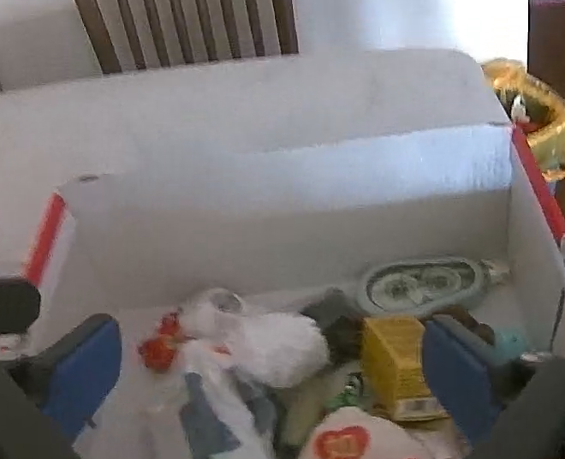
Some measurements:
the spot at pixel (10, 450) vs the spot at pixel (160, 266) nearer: The spot at pixel (10, 450).
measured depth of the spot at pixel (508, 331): 14.4 inches.
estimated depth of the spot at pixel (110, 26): 50.2 inches.
